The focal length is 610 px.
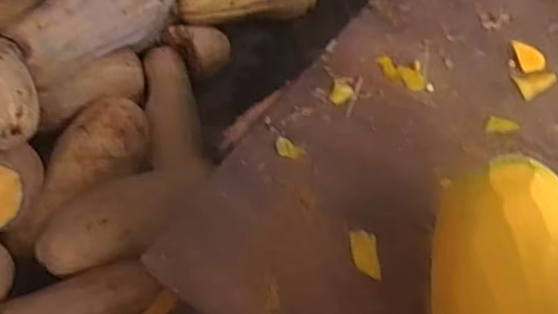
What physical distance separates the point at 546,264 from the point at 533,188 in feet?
0.20

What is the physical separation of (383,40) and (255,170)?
233 mm

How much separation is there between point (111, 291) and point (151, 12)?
465 millimetres

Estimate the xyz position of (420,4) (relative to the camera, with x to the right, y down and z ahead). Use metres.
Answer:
(0.172, -0.183, 0.747)

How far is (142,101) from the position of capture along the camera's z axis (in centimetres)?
113.9

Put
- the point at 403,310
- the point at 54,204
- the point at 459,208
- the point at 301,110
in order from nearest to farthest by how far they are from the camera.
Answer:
the point at 459,208, the point at 403,310, the point at 301,110, the point at 54,204

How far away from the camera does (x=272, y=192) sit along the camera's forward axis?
23.11 inches

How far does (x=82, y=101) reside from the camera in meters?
1.07

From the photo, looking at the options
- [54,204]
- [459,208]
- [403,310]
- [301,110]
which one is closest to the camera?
[459,208]

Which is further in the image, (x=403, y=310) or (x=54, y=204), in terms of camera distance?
(x=54, y=204)

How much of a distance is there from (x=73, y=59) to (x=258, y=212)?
557 mm

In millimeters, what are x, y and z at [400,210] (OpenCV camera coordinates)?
(113, 50, 564)

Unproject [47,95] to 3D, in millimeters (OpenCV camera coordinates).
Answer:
(-378, -100, 1024)

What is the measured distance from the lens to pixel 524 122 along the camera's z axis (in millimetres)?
623

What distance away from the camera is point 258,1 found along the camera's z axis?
3.858ft

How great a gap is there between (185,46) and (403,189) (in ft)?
2.33

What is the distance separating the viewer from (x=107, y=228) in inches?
35.54

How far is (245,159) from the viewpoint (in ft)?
2.02

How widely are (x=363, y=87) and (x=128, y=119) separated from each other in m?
0.49

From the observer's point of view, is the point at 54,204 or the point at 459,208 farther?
the point at 54,204

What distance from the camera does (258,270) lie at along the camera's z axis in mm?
537

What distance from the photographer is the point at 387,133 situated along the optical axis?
621mm

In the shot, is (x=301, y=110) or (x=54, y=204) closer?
(x=301, y=110)
